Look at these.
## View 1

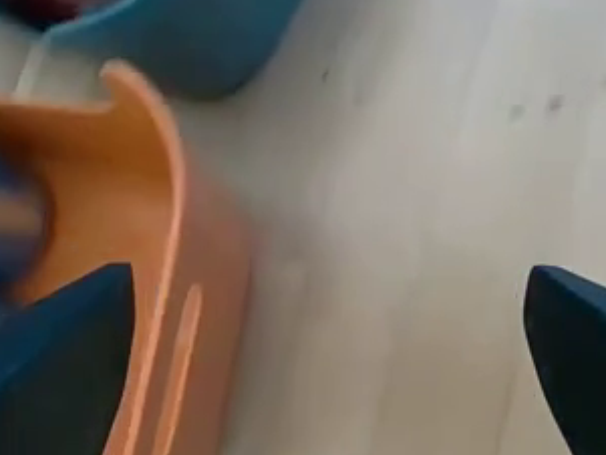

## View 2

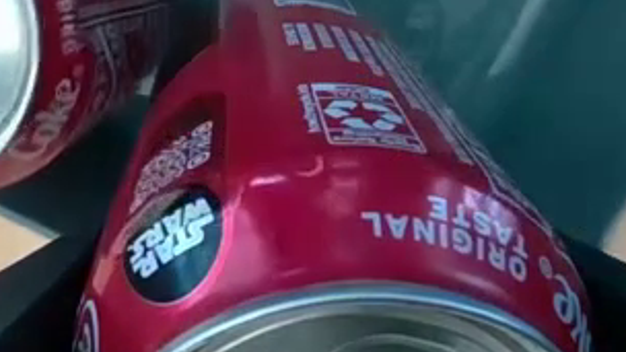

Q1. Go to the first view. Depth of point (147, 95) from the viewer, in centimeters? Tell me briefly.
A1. I'd estimate 19 cm.

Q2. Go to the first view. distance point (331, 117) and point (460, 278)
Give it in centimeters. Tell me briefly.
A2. 9 cm or so.

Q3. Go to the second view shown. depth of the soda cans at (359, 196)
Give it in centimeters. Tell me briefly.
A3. The camera is 7 cm from the soda cans at (359, 196).

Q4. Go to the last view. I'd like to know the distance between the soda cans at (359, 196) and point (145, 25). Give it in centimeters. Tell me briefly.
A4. Somewhere around 10 cm.

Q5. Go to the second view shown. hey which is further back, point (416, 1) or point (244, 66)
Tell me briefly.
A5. Point (416, 1) is the farther one.

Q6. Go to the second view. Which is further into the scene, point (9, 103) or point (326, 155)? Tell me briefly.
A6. Point (9, 103) is farther.

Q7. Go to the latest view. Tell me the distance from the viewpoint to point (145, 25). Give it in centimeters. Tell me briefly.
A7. Estimated at 15 cm.

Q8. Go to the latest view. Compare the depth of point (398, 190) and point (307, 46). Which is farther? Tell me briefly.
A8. point (307, 46)

